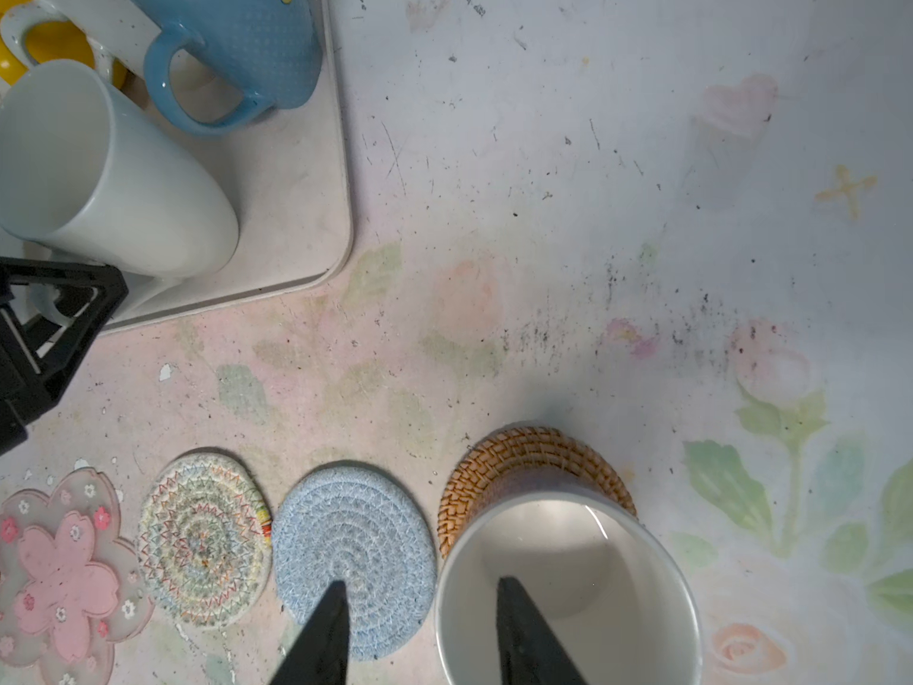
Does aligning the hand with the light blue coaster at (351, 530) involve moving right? No.
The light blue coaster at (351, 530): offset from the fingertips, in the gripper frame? 1.5 inches left, 4.2 inches down and 4.6 inches forward.
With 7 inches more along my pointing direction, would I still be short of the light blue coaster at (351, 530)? No.
